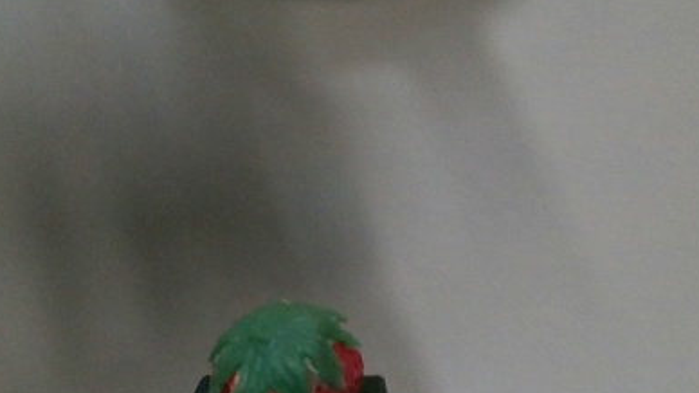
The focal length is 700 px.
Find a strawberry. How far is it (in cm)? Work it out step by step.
Location: (289, 363)
Edge pixels: (211, 379), (361, 379)
Size in the image = 361 - 211 = 150 px
Actual size ≈ 3.2 cm
Distance = focal length · actual size / size in the image = 700 · 3.2 / 150 = 14.9 cm
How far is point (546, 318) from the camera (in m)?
0.23
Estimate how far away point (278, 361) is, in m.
0.14
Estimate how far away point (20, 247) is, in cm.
24.2
